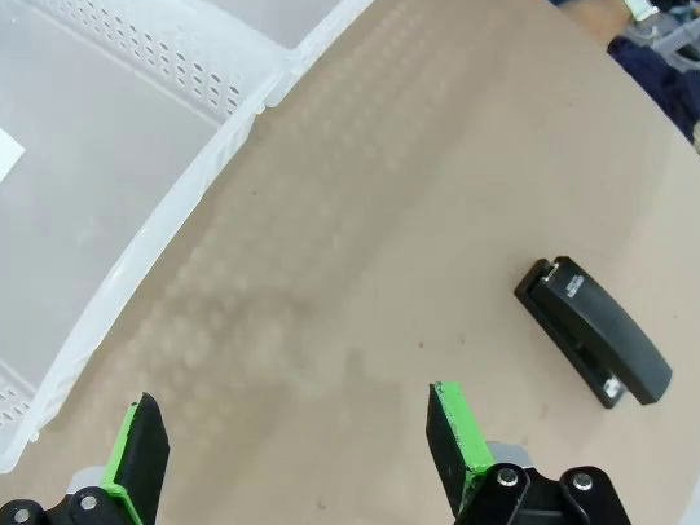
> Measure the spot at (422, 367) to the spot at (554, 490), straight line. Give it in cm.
Approximately 16.8 centimetres.
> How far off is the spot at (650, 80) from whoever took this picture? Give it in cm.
97.3 centimetres from the camera.
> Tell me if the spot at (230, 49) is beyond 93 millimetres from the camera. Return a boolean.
True
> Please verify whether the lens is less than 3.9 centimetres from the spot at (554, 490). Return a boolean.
False
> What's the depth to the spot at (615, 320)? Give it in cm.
Somewhere near 25.0 centimetres.
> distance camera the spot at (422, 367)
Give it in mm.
The camera is 263 millimetres from the spot at (422, 367).
